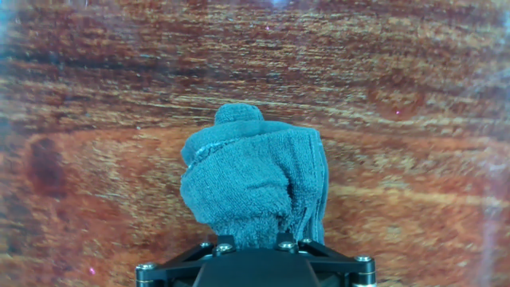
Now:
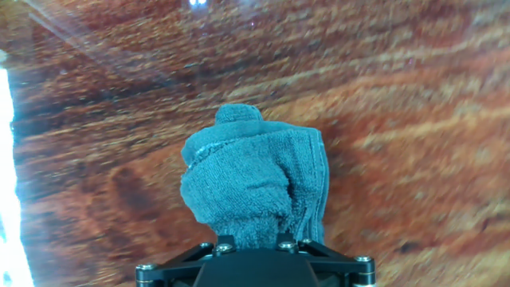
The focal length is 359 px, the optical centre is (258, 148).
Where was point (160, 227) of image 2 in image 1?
[62, 209]
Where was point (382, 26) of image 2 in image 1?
[344, 81]
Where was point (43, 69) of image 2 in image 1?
out of view
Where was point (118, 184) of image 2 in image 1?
[35, 152]
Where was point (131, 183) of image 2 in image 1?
[48, 155]
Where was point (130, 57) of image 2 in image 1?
[90, 28]
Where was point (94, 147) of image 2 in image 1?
[23, 107]
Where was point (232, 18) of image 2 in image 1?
[203, 24]
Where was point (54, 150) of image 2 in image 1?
out of view
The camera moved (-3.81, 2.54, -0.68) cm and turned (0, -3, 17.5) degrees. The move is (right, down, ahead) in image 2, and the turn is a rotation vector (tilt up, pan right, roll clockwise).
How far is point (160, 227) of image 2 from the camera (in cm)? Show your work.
In image 1: (62, 209)
Lens distortion: small
With the camera's turn undone = (62, 209) rotated by (0, 3, -17.5) degrees = (112, 259)
Disparity in x = 112 - 160 = -48 px
Pixels from centre = 112 - 258 = -146 px
Depth = (focal length * move right - pixels from centre * move ahead) / disparity = (359 * (-3.81) - (-146) * (-0.68)) / (-48) = (-1367.79 - 99.28) / (-48) = -1467.07 / (-48) = 30.6 cm
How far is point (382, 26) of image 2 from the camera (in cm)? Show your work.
In image 1: (344, 81)
Lens distortion: small
With the camera's turn undone = (344, 81) rotated by (0, 3, -17.5) degrees = (339, 54)
Disparity in x = 339 - 382 = -43 px
Pixels from centre = 339 - 258 = 81 px
Depth = (focal length * move right - pixels from centre * move ahead) / disparity = (359 * (-3.81) - 81 * (-0.68)) / (-43) = (-1367.79 - (-55.08)) / (-43) = -1312.71 / (-43) = 30.5 cm
